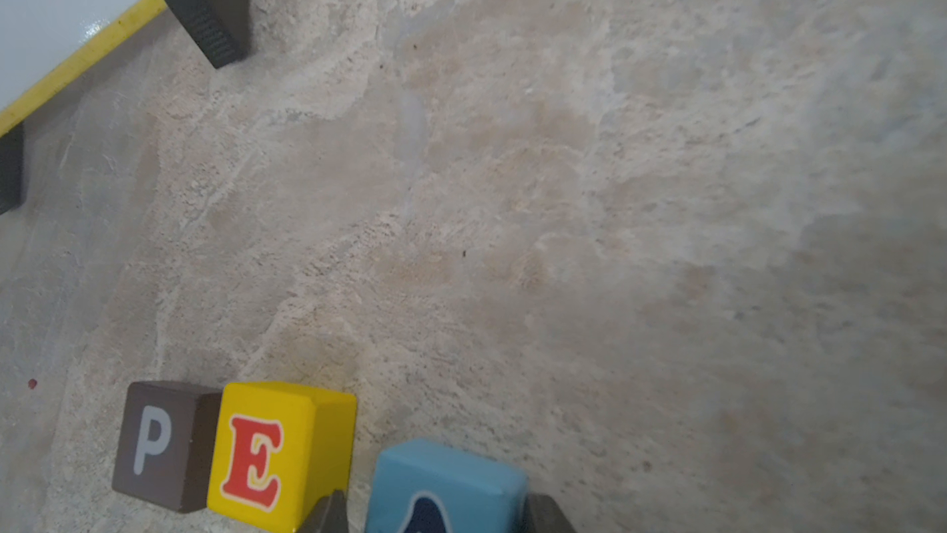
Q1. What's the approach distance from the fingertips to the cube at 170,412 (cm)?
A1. The cube at 170,412 is 3.5 cm ahead.

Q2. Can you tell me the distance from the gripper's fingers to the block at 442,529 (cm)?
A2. Around 0.9 cm to the block at 442,529.

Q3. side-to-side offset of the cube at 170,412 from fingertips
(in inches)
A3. Just about 3.0 in left.

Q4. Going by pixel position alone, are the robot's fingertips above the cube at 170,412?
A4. No.

